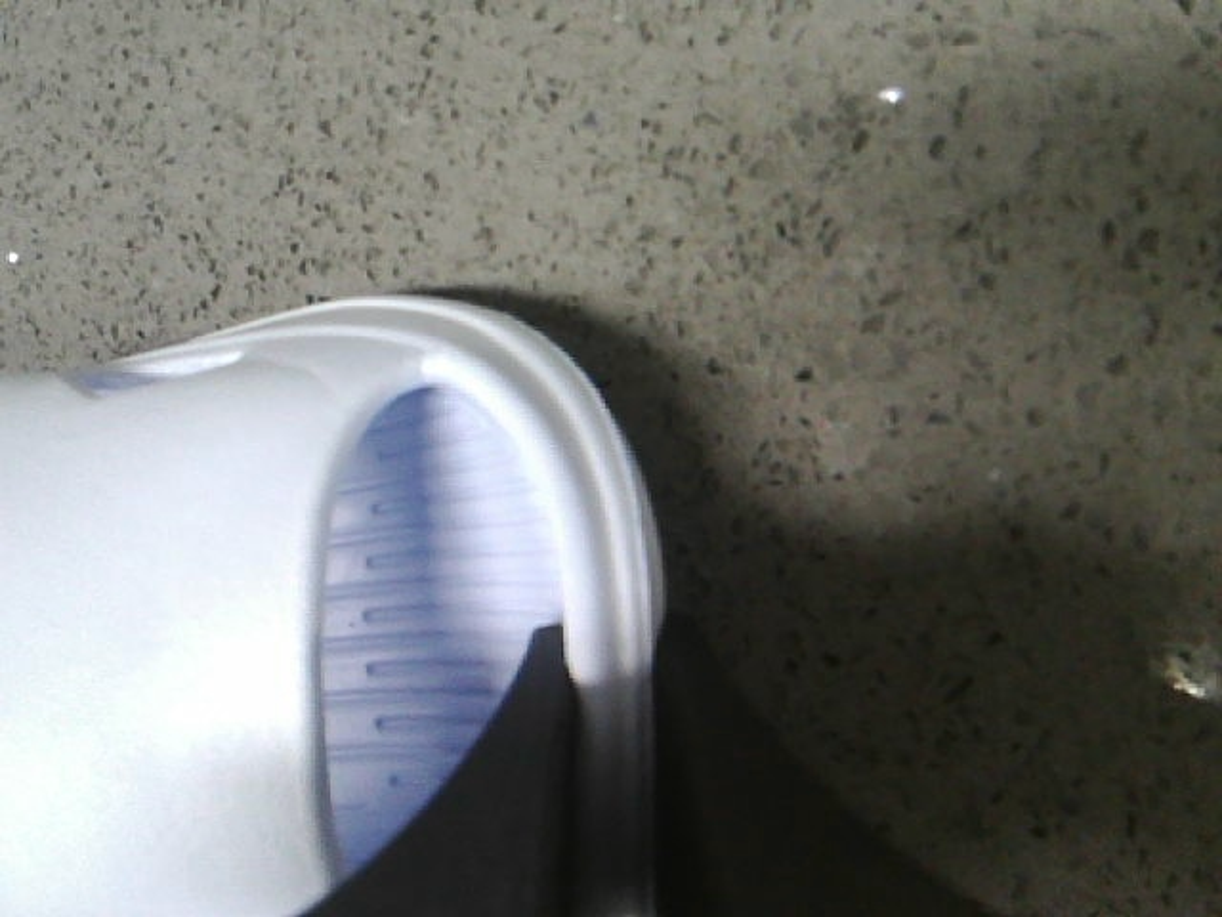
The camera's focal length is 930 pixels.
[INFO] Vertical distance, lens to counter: 5.2 in.
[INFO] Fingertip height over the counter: 0.9 in.
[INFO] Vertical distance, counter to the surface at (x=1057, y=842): 0.0 in.
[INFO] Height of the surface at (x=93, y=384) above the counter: 0.6 in.
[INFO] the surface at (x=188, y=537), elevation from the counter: 1.0 in.
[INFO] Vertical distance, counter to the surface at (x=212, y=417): 0.9 in.
